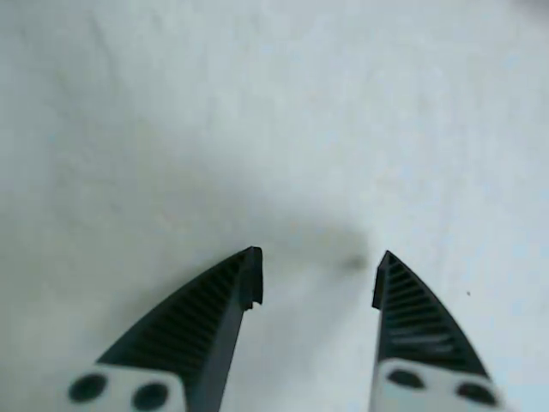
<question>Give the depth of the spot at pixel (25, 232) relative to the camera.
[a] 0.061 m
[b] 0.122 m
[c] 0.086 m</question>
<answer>[b]</answer>
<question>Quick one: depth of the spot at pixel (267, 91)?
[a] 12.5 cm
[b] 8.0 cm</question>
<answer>[a]</answer>
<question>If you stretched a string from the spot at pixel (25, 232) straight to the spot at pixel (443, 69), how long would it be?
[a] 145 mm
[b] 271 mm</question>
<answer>[a]</answer>
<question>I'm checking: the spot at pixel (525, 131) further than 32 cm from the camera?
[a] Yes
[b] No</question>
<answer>[b]</answer>
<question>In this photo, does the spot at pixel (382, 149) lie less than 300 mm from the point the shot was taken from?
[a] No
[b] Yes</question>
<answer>[b]</answer>
